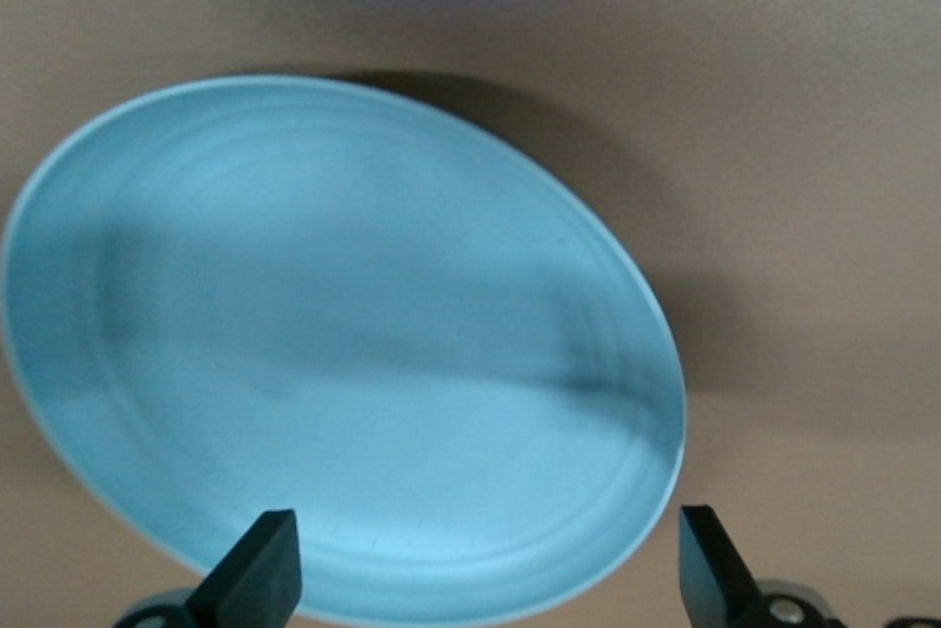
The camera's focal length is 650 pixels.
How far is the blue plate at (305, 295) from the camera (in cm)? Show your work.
True size ≈ 19.2 cm
Edge pixels: (14, 215), (673, 485)
Size in pixels = sqrt((673 - 14)^2 + (485 - 215)^2) = 712 px
Depth = focal length * true size / size in pixels = 650 * 19.2 / 712 = 17.5 cm
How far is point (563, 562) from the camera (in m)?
0.22
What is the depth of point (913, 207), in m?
0.16
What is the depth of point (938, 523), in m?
0.21
